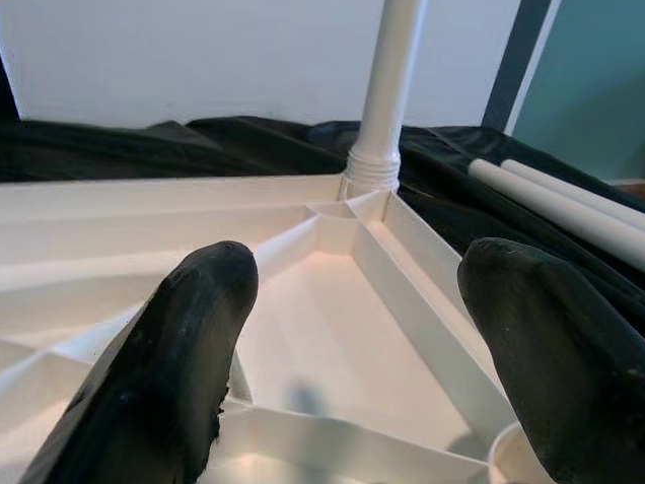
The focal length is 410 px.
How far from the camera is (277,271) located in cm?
28.0

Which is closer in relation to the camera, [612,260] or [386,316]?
[386,316]

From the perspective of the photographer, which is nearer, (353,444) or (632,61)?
(353,444)

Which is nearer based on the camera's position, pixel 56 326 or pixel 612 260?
pixel 56 326

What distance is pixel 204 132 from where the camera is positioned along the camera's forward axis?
511 millimetres

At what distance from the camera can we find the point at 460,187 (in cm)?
45.1

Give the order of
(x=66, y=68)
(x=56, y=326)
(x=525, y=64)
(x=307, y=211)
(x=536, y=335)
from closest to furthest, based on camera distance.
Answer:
(x=536, y=335) → (x=56, y=326) → (x=307, y=211) → (x=66, y=68) → (x=525, y=64)

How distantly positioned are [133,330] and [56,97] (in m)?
0.575

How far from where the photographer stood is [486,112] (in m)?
0.764

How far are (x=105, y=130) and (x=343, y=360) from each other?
39.1cm

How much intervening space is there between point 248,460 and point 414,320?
0.124 meters

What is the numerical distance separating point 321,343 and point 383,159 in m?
0.196

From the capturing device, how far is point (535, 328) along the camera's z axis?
0.235 feet

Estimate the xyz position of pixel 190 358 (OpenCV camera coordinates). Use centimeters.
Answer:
(-2.0, 1.8, 6.3)

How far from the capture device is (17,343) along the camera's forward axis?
7.43 inches

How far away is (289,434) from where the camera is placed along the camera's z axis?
17.2 cm

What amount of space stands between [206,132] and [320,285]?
1.055 feet

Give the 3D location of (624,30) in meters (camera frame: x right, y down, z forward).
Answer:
(0.594, -0.415, 0.793)

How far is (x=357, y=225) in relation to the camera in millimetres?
318

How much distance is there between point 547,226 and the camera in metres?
0.403

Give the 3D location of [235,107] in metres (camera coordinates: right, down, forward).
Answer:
(-0.124, -0.194, 0.587)

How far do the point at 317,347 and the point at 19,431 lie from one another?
0.441 feet

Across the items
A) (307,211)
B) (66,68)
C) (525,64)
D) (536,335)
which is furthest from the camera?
(525,64)
